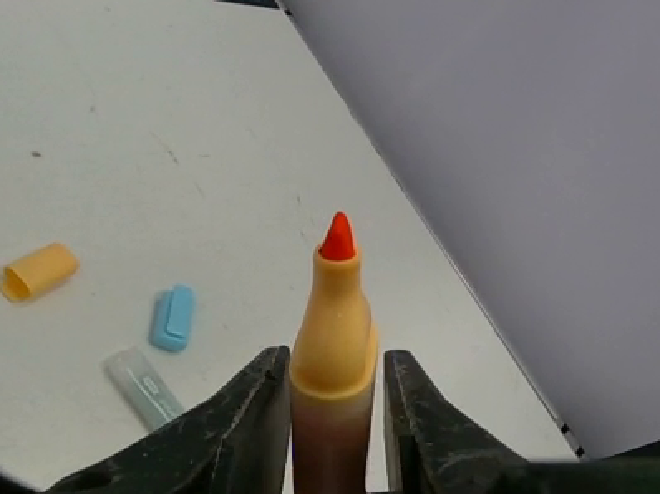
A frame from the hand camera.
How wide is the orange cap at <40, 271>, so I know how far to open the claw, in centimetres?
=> The orange cap at <40, 271>: about 2.6 cm.
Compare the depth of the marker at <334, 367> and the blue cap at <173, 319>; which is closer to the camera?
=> The closer one is the marker.
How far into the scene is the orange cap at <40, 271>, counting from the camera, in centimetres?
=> 39.6 cm, roughly.
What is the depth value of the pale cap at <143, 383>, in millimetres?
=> 407 mm.
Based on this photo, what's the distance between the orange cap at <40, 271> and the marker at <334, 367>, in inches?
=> approx 13.7 in
